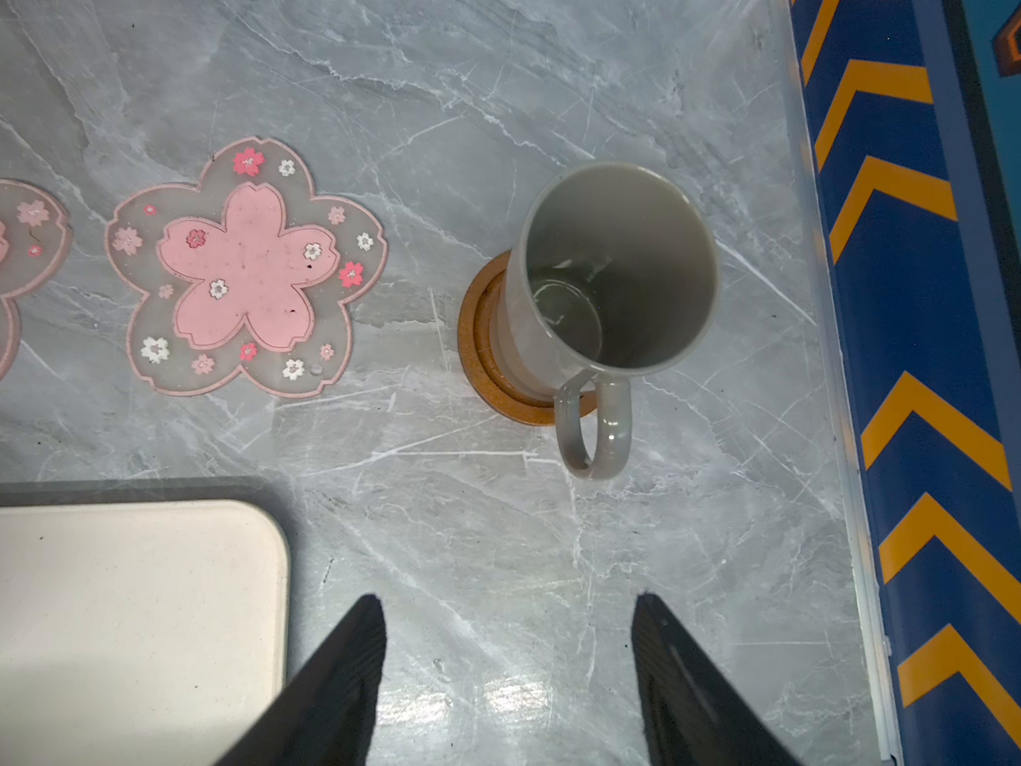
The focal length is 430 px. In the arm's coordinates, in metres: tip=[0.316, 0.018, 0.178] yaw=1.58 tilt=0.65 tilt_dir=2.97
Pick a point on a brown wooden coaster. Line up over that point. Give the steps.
Brown wooden coaster: at (529, 410)
Going straight down, the gripper lands at: (466, 511)
Gap right in the picture ≈ 0.037 m
Gap up in the picture ≈ 0.056 m
Picture right, in the arm's axes = (cos(yaw), sin(yaw)) = (cos(1.58), sin(1.58)) = (-0.009, 1.000)
Picture up, in the arm's axes = (-sin(yaw), cos(yaw)) = (-1.000, -0.009)
Move = gap right * picture right + gap up * picture up = 0.037 * (-0.009, 1.000) + 0.056 * (-1.000, -0.009) = (-0.056, 0.036) m
New position = tip + move = (0.316, 0.018) + (-0.056, 0.036) = (0.260, 0.054) m
Distance to move = sqrt((-0.056)^2 + 0.036^2) = 0.067 m
Lined up to begin with (within 0.02 m)? 0.067 >= 0.02, so no
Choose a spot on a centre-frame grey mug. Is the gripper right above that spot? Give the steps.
Centre-frame grey mug: at (609, 291)
Going straight down, the gripper lands at: (466, 511)
Gap right in the picture ≈ 0.080 m
Gap up in the picture ≈ 0.119 m
Picture right, in the arm's axes = (cos(yaw), sin(yaw)) = (cos(1.58), sin(1.58)) = (-0.009, 1.000)
Picture up, in the arm's axes = (-sin(yaw), cos(yaw)) = (-1.000, -0.009)
Move = gap right * picture right + gap up * picture up = 0.080 * (-0.009, 1.000) + 0.119 * (-1.000, -0.009) = (-0.120, 0.079) m
New position = tip + move = (0.316, 0.018) + (-0.120, 0.079) = (0.196, 0.097) m
Distance to move = sqrt((-0.120)^2 + 0.079^2) = 0.144 m
Lined up (within 0.02 m)? 0.144 >= 0.02, so no
